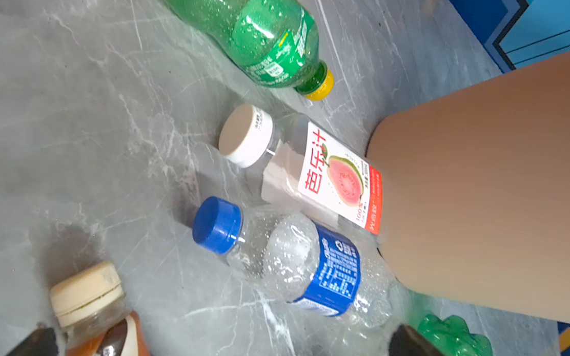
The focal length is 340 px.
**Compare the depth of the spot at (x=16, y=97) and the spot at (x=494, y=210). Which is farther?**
the spot at (x=494, y=210)

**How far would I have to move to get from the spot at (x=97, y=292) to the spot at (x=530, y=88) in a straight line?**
around 32.9 cm

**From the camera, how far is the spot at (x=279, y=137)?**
around 24.1 cm

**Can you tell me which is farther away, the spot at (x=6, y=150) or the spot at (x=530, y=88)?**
the spot at (x=530, y=88)

